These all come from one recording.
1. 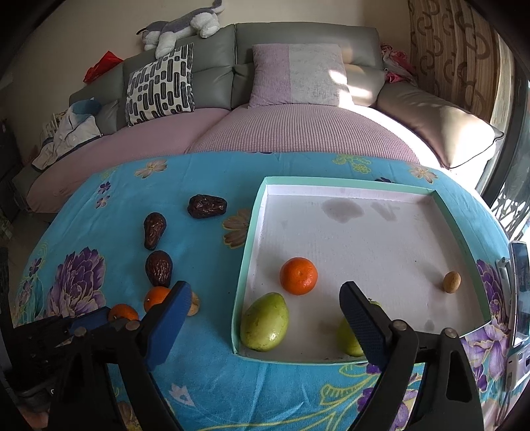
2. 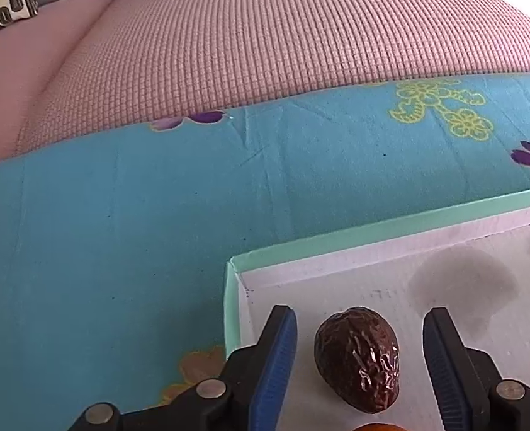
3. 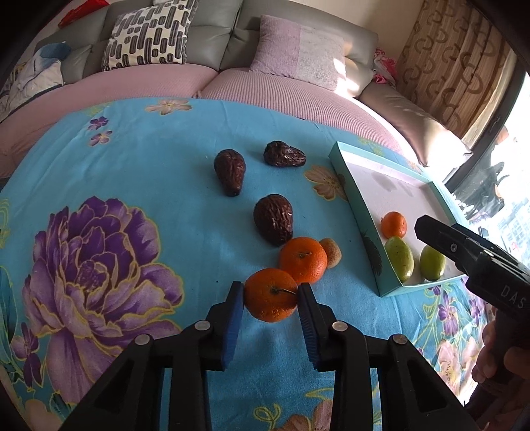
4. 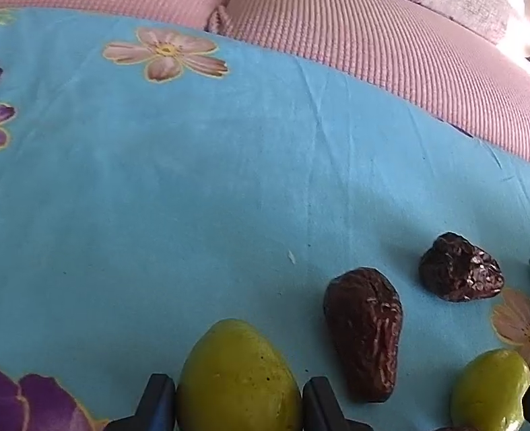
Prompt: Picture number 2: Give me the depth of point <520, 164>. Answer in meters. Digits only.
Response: 0.217

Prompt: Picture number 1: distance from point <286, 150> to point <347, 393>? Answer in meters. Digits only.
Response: 0.437

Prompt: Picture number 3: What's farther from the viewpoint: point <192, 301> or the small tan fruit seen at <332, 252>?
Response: small tan fruit seen at <332, 252>

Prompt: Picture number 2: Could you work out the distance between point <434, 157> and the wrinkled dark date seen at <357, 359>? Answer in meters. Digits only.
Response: 0.151

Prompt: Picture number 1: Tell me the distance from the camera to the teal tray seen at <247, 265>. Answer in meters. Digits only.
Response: 0.198

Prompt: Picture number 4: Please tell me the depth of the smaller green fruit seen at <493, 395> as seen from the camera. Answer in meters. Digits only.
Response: 0.142

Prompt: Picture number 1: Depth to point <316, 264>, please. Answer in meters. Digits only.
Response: 0.214

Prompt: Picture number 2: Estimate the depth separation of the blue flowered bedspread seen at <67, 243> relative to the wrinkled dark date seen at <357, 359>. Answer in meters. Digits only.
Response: 0.094

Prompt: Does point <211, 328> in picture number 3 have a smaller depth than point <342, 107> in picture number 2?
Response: yes

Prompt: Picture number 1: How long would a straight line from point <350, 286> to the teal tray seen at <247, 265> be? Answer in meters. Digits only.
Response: 0.119

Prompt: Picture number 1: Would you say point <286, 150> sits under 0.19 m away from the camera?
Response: no

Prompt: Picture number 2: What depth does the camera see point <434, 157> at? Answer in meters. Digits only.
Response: 0.231

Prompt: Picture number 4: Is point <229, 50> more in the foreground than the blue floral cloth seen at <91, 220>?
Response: no

